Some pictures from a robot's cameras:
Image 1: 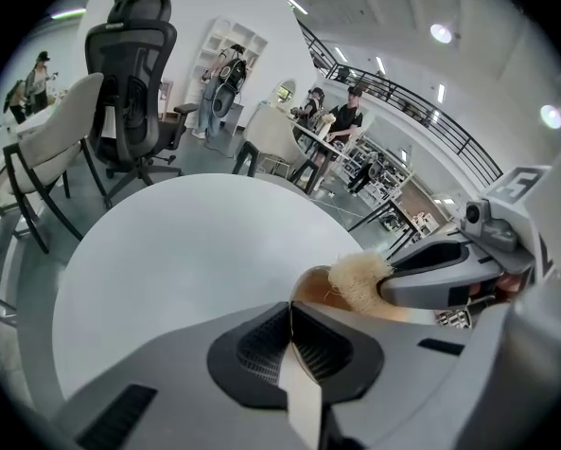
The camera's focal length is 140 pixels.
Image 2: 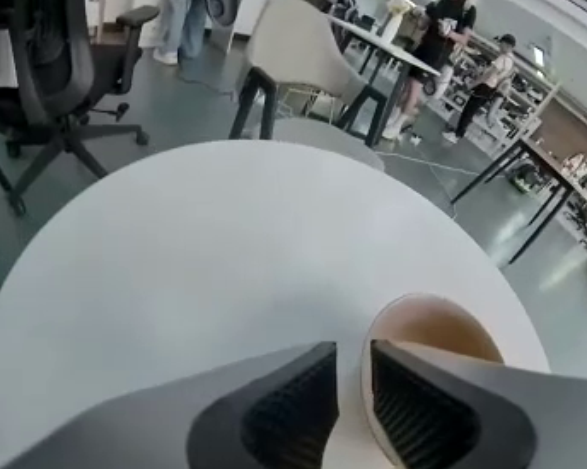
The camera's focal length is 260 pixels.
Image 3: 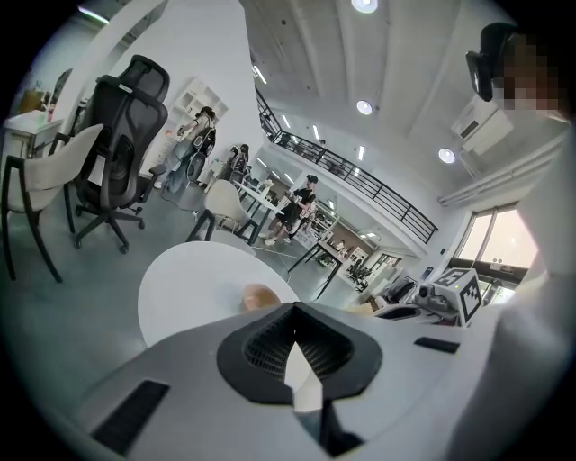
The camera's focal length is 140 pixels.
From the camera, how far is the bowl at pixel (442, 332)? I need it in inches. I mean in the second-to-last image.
6.1 inches
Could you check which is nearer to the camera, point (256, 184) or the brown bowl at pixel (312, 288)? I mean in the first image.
the brown bowl at pixel (312, 288)
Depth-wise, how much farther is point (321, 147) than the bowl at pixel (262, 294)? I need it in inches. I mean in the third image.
177.0 inches
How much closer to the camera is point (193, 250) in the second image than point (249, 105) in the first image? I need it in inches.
87.7 inches
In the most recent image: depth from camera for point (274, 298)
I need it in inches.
14.2 inches
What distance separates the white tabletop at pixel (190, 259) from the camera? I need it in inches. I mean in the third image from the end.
5.3 inches
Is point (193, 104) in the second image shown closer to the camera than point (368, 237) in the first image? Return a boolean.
true
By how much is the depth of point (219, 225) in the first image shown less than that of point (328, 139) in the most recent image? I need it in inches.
178.0 inches
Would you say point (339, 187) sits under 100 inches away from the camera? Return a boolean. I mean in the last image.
false
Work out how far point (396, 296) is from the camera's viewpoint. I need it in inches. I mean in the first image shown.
3.5 inches
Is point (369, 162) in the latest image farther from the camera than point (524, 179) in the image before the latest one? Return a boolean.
true
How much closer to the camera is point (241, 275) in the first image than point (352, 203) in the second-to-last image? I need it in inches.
4.7 inches
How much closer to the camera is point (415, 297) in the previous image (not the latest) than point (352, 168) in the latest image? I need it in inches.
173.6 inches
